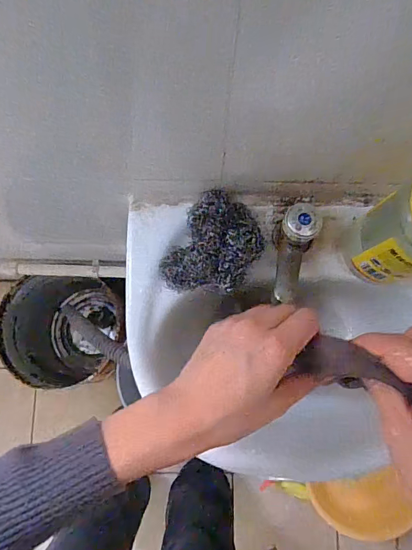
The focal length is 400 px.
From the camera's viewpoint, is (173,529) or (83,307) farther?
(83,307)

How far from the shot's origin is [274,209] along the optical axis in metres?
0.490

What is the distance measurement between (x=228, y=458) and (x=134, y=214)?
0.318m

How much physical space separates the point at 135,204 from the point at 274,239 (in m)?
0.176

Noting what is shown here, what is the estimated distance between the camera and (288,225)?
431 millimetres

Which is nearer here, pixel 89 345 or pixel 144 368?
pixel 144 368

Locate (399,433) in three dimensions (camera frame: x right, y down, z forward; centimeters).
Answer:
(11.6, 9.5, 23.9)

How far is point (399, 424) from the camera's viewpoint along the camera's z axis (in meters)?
0.240

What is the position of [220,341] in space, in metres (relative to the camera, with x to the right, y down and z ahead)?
(0.010, 0.046, 0.280)

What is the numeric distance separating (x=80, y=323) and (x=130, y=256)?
2.755ft

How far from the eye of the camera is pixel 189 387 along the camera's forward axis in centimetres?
27.2

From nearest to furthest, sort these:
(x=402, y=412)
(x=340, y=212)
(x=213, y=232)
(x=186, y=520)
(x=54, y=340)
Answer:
(x=402, y=412), (x=213, y=232), (x=340, y=212), (x=186, y=520), (x=54, y=340)

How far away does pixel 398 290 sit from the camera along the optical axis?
0.505 meters

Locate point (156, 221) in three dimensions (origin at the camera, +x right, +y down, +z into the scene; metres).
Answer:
(-0.061, -0.065, 0.491)

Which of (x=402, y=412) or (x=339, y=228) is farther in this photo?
(x=339, y=228)

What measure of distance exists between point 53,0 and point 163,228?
0.886 meters

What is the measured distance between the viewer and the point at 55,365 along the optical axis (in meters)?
1.202

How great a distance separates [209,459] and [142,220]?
0.987ft

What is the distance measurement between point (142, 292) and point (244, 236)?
0.142 metres

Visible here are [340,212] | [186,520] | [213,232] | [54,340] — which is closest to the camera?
[213,232]

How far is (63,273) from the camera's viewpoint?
1026mm

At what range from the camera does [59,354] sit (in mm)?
1211

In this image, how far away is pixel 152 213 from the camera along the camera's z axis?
492 mm
